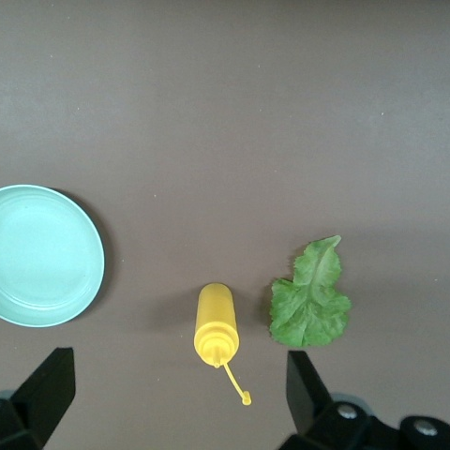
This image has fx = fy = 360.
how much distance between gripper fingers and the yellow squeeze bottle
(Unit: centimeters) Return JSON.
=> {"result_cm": 21.5}
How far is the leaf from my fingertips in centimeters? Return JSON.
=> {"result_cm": 37.8}
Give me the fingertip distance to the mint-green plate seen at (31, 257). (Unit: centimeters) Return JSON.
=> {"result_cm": 41.5}
